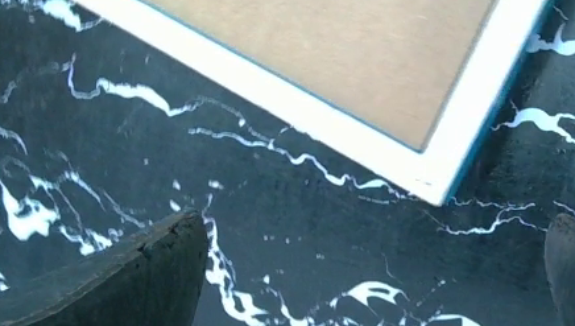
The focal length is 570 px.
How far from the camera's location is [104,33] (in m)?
0.332

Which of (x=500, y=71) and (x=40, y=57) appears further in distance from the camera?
(x=40, y=57)

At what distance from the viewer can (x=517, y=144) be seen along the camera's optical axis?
0.799 ft

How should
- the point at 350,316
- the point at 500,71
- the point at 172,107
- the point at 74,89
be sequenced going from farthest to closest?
the point at 74,89, the point at 172,107, the point at 350,316, the point at 500,71

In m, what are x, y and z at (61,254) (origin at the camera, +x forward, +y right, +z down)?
(0.364, -0.131, 0.054)

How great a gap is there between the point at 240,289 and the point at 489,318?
13.2cm

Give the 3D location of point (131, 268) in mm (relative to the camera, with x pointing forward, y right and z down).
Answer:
(113, -28, 20)

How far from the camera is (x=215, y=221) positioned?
1.037 ft

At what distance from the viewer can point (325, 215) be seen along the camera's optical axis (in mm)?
288

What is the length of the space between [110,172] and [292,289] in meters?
0.125

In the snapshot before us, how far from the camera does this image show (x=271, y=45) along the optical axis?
28.1 cm

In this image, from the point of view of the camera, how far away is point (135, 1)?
311 mm

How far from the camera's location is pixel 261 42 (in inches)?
11.16

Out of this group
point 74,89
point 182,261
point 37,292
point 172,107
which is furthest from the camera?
point 74,89

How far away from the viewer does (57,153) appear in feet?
1.169

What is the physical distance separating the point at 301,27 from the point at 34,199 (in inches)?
7.91

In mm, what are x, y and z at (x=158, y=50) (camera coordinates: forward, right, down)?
(319, -67, -60)

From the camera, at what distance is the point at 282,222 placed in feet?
0.981

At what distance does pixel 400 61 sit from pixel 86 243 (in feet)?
0.708

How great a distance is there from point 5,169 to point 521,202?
0.302 metres

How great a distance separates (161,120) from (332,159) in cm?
10.0

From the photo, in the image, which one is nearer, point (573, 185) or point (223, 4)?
point (573, 185)

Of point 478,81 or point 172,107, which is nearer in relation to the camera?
point 478,81
